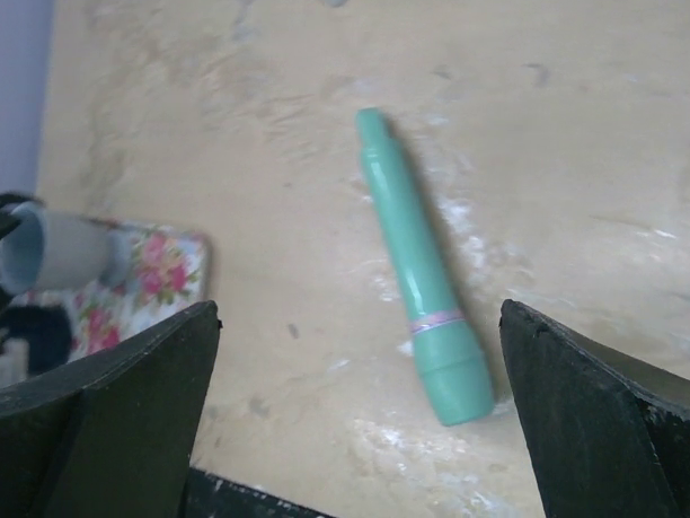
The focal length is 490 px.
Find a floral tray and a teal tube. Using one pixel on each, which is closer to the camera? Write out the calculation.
Floral tray: pixel (111, 314), depth: about 53.0 cm
Teal tube: pixel (449, 357), depth: about 30.4 cm
Comparison: 30.4 < 53.0
Closer: teal tube
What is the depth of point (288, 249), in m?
0.423
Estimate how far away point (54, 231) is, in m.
0.452
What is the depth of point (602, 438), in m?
0.086
